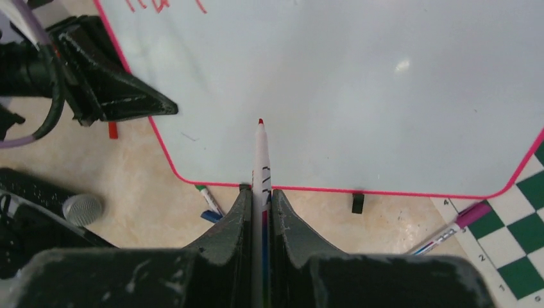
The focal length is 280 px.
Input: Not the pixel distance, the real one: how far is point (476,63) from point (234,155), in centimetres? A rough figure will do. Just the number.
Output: 27
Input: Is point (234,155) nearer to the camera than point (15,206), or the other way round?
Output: point (234,155)
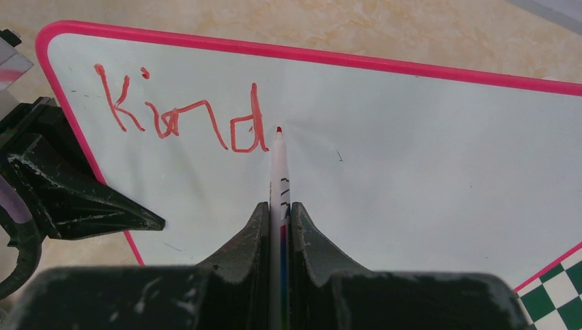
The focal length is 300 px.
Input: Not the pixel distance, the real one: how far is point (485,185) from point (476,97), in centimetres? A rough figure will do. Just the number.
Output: 8
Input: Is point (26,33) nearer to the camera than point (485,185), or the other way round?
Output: point (485,185)
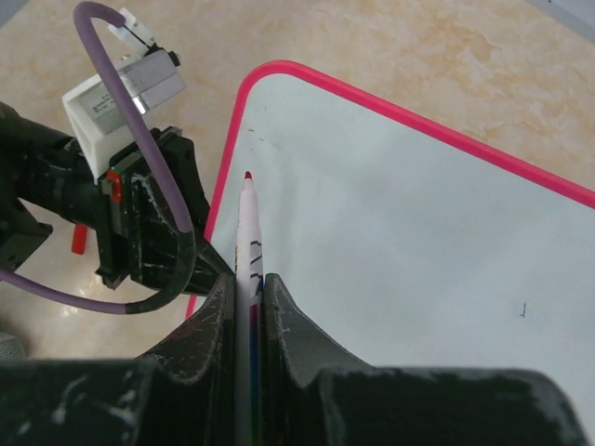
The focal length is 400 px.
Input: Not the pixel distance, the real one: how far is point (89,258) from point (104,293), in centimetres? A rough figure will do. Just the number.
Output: 4
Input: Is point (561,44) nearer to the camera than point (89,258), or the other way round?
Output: point (89,258)
